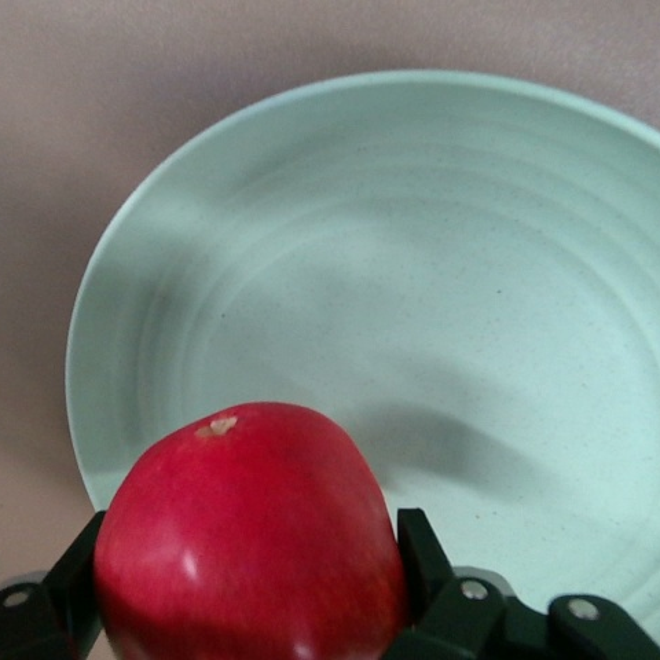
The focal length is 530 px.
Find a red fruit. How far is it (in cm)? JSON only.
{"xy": [248, 546], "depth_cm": 10.3}
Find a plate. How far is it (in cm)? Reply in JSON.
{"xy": [475, 267], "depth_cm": 15.4}
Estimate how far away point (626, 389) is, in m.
0.151
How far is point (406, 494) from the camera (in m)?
0.183
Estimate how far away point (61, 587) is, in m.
0.115
